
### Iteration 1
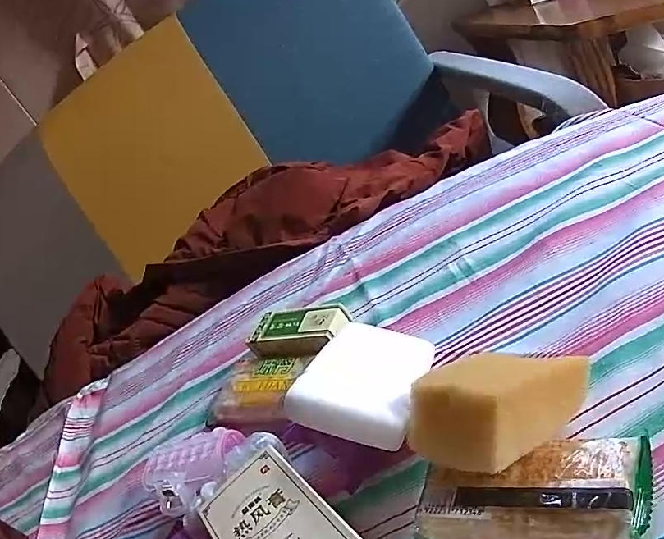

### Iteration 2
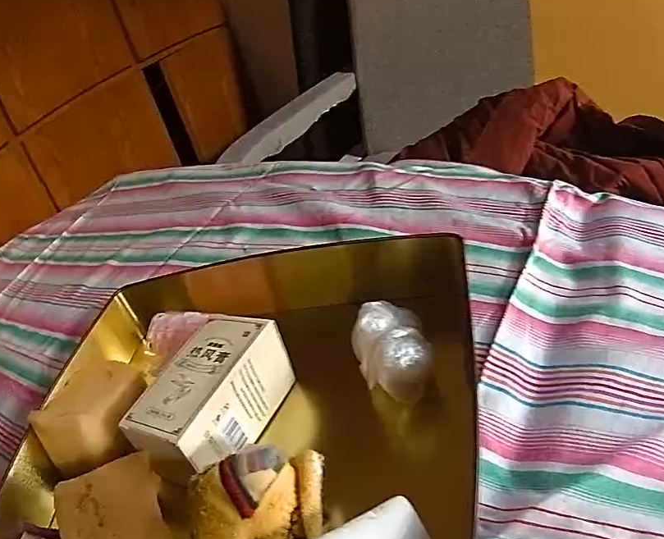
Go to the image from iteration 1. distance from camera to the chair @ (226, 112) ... 94 cm
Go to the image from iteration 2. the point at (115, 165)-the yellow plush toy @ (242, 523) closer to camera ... The yellow plush toy @ (242, 523)

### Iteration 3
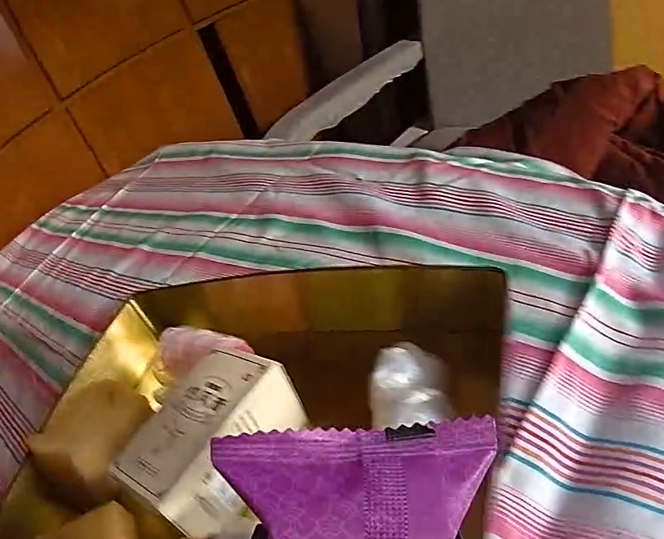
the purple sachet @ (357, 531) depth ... 9 cm
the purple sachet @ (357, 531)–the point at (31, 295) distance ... 65 cm
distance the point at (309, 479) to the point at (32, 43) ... 105 cm
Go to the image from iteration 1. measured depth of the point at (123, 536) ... 30 cm
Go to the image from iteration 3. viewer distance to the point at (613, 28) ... 69 cm
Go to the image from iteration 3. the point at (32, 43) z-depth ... 80 cm
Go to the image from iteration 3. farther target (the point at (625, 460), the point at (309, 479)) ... The point at (625, 460)
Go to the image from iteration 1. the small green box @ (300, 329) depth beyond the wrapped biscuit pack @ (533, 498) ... 17 cm
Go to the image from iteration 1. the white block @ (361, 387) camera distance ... 23 cm
